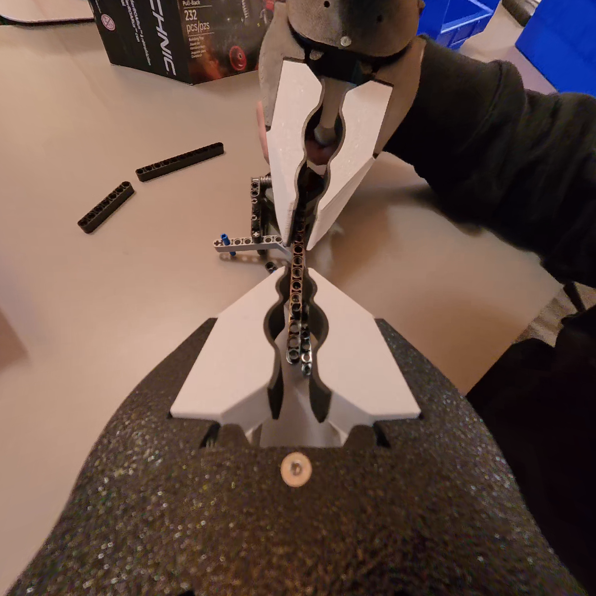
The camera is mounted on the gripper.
Input: Tell which is farther away: the spot at (x=155, y=357) or the spot at (x=137, y=132).
Output: The spot at (x=137, y=132).
Input: How far do you reckon the spot at (x=274, y=588) is from the spot at (x=539, y=291)? [inches] A rough figure will do.
Output: 13 inches.
Input: Work out whether the spot at (x=348, y=301) or the spot at (x=539, y=291) is the more distant one.
Output: The spot at (x=539, y=291).
Input: How far does the spot at (x=463, y=81) lie from the point of view of this shot? [inches] A rough figure will do.
Output: 8 inches.
Input: What distance is there between the spot at (x=155, y=357) and the spot at (x=468, y=219)? [inches] A rough figure will do.
Output: 13 inches.
Input: what is distance of the spot at (x=468, y=219) to the camera
[inches] A rough figure will do.
Output: 11 inches.
Input: Is the spot at (x=274, y=588) out past 2.6 inches from the camera? Return a boolean.
Output: False
Input: How distant is the spot at (x=137, y=132) from the spot at (x=348, y=301)? [inches] A rough figure will do.
Output: 11 inches.
